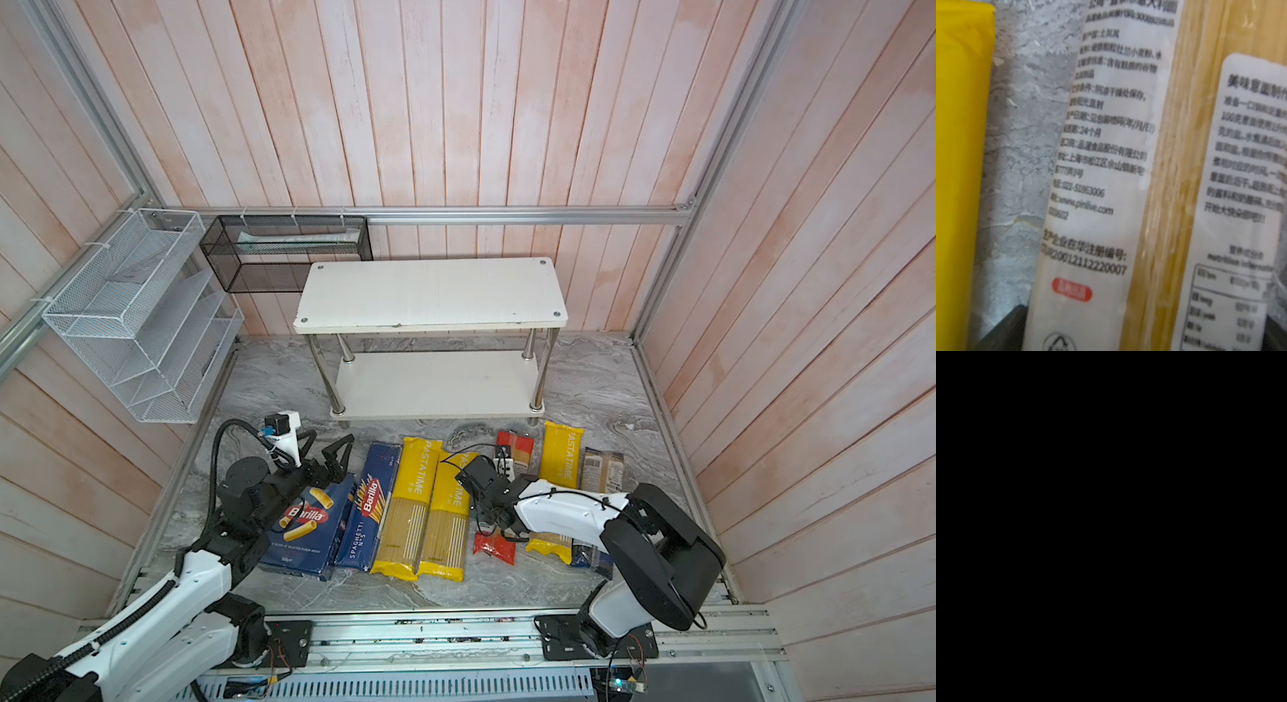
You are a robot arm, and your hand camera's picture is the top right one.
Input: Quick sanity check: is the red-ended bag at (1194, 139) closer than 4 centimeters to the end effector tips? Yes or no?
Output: No
